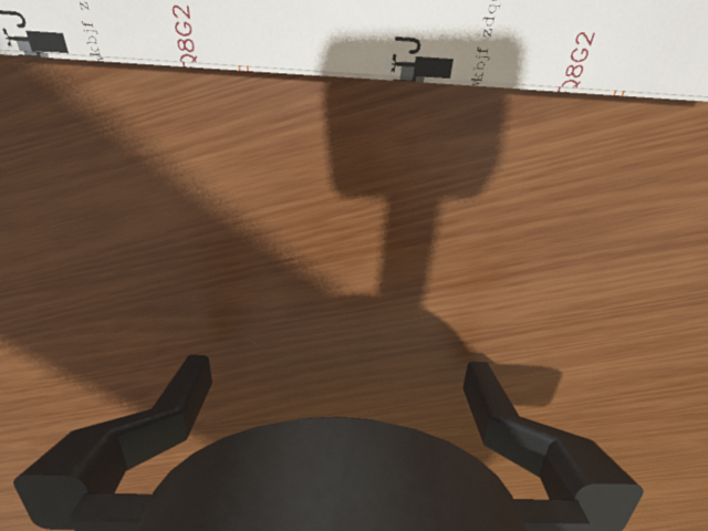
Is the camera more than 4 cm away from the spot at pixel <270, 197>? Yes
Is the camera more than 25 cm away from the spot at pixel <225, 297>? No
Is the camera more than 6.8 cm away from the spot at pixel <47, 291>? Yes
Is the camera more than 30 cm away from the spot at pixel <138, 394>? No
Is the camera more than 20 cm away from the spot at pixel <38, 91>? No
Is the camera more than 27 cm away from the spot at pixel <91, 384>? No
